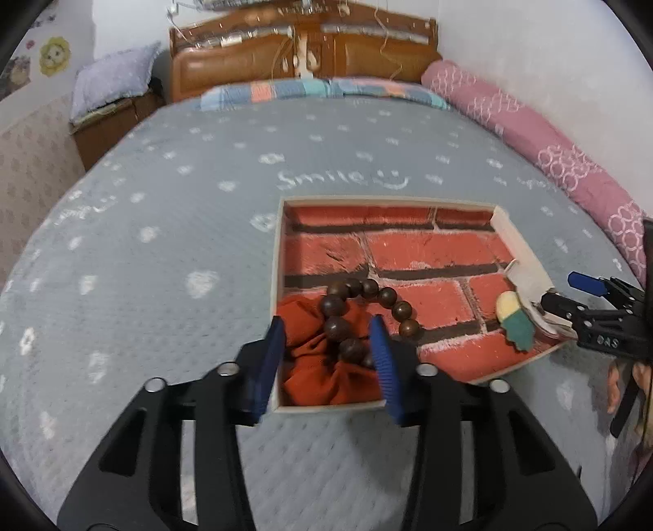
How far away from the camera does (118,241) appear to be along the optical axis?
29.7 centimetres

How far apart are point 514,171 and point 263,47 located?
1.447m

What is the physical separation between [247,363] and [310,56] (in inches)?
64.78

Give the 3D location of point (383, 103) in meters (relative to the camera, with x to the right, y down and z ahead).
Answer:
(0.251, -0.698, 0.950)

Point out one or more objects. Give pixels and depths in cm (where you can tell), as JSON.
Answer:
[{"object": "orange scrunchie", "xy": [322, 367], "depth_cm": 16.5}, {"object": "dark wooden bead bracelet", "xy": [367, 310]}, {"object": "shallow tray", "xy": [278, 261], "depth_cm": 23.7}]

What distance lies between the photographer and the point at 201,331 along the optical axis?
215mm

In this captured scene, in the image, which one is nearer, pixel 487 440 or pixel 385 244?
pixel 487 440

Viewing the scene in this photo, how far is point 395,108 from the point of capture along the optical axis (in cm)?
89.3

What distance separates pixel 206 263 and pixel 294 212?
126 millimetres

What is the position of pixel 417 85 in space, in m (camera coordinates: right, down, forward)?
(0.541, -1.040, 1.173)

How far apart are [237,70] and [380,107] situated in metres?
0.903

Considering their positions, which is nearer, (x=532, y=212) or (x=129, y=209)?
(x=129, y=209)

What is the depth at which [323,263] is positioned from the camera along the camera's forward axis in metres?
0.276

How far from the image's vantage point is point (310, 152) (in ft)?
1.662

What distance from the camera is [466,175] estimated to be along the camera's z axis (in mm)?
479

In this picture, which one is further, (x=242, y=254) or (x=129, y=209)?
(x=129, y=209)

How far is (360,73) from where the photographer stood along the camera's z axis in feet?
4.015

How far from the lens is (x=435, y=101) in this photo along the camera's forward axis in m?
1.036
